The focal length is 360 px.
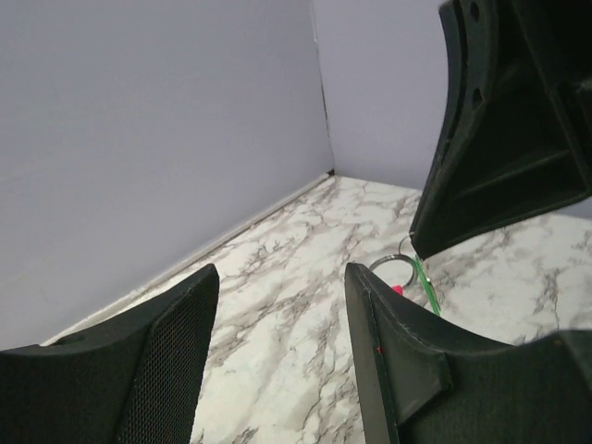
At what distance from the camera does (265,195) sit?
806mm

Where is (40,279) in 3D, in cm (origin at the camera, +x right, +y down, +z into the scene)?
(-37.7, 7.7, 52.1)

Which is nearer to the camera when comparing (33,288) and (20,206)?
(20,206)

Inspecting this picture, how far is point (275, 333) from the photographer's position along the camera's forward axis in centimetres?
47.2

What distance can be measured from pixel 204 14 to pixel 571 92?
0.62 metres

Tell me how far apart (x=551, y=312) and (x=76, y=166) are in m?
0.66

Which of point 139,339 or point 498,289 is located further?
point 498,289

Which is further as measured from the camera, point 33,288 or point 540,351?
point 33,288

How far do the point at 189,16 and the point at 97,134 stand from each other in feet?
0.81

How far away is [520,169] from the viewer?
16.0 centimetres

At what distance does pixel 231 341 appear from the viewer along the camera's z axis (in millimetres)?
472

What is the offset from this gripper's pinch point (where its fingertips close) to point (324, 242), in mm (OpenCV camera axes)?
(51, 10, 493)

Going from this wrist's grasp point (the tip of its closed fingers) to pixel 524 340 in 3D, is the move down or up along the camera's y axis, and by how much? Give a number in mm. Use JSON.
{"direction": "down", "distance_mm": 108}

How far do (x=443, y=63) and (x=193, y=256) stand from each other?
1.898 ft

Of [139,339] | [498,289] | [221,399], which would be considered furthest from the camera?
[498,289]

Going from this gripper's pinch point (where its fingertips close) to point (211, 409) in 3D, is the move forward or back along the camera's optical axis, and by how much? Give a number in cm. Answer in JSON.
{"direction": "forward", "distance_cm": 24.1}

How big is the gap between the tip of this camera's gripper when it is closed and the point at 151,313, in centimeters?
6.6

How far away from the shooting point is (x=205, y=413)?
1.267 feet

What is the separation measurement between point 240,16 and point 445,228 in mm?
640

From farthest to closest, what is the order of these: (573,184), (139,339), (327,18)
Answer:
(327,18)
(573,184)
(139,339)

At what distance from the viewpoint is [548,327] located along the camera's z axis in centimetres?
40.6

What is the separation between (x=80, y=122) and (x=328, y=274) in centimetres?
42.4

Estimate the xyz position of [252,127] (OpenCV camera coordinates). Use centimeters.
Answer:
(-9.4, -20.3, 73.7)

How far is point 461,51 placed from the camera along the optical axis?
16.1 cm

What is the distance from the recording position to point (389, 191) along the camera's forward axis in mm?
776

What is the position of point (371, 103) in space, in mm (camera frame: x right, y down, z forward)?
(157, -271, 791)

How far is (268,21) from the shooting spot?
27.74 inches
